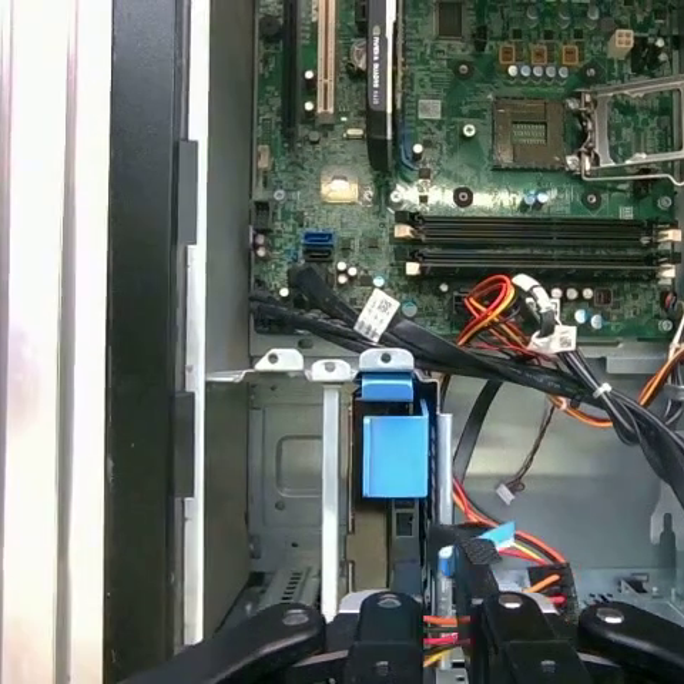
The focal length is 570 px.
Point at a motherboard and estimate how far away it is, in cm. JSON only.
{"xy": [422, 127], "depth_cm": 32.7}
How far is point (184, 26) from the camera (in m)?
0.170
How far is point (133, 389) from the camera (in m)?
0.163
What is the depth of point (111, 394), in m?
0.163
